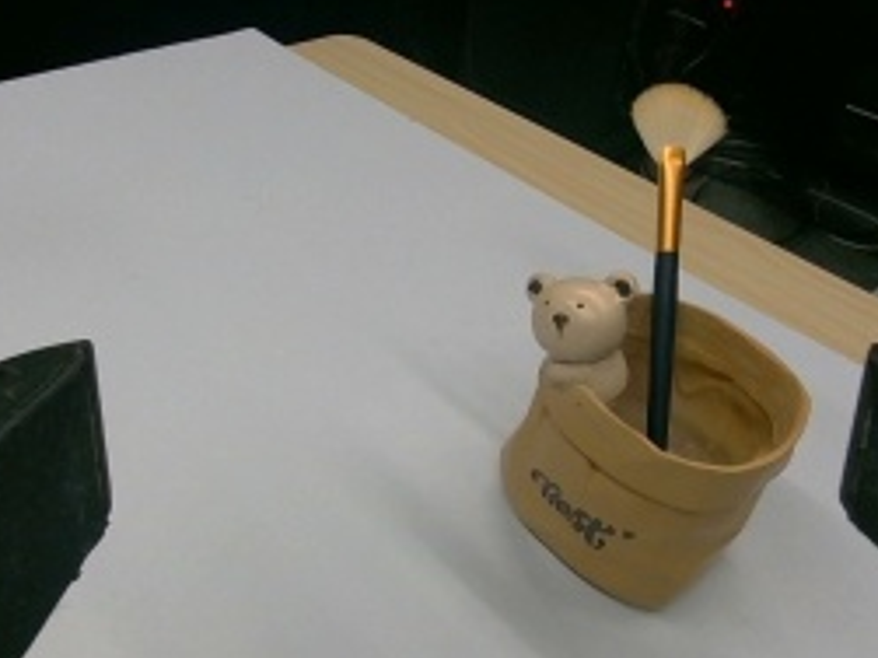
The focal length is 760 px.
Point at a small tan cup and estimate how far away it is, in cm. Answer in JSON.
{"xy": [638, 509], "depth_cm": 22.2}
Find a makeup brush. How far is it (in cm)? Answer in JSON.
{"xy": [680, 120], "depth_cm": 25.3}
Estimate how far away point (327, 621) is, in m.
0.245
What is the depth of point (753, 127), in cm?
194.1
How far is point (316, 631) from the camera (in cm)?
24.2
